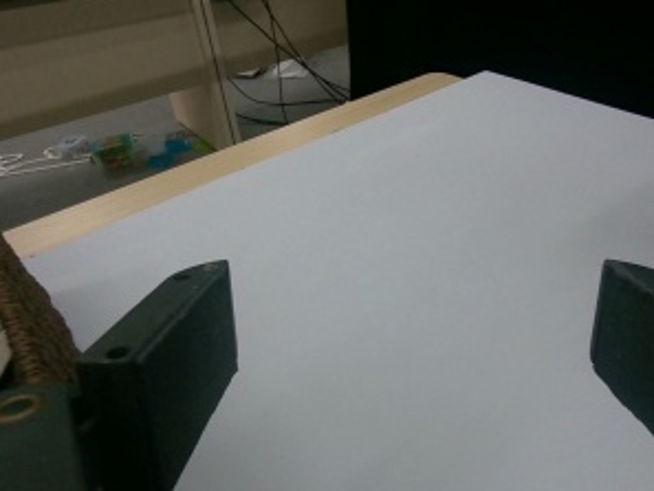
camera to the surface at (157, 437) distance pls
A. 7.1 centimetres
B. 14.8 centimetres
A
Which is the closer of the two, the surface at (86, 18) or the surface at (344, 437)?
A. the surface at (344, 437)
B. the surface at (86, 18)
A
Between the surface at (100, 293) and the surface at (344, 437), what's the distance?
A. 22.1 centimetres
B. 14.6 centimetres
A
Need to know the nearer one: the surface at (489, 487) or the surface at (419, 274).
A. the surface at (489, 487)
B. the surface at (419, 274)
A
